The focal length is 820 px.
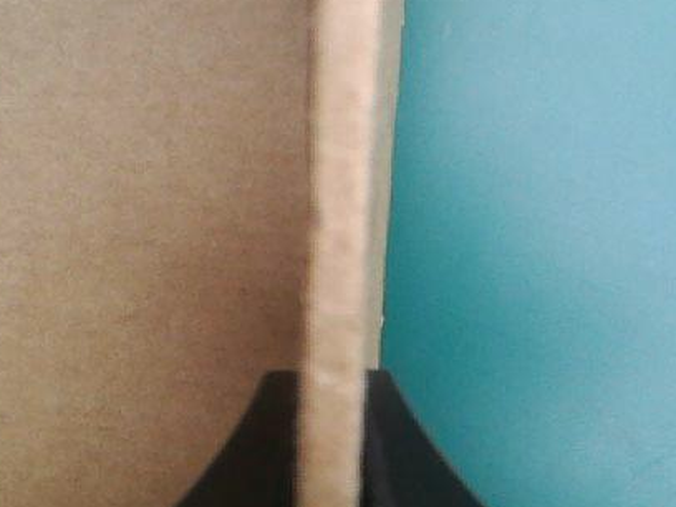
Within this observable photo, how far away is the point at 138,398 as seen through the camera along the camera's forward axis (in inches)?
7.09

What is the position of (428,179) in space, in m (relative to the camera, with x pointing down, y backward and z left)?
(-0.019, -0.208, -0.023)

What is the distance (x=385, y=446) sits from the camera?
96 mm

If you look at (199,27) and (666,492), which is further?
(666,492)

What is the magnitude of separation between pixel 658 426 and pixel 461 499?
138 mm

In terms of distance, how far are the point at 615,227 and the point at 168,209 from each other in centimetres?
10.9

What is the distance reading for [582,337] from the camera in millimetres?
207

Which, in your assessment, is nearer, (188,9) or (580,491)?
(188,9)

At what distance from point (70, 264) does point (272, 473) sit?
10.2 centimetres

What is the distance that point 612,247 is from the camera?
20.4cm

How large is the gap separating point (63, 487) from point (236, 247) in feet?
0.219

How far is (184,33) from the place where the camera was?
0.543ft

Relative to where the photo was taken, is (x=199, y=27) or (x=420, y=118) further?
(x=420, y=118)

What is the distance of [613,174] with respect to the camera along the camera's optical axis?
203 millimetres

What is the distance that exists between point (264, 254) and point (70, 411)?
2.20 inches

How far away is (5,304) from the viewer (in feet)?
0.585

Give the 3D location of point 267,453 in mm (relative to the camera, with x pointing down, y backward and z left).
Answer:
(23, -94, 8)

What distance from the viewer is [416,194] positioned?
208 mm

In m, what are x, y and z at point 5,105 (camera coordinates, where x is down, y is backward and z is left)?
(-0.031, -0.171, 0.070)

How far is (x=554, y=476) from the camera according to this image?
0.210 meters

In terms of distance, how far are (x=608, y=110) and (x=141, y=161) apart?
11.3 centimetres
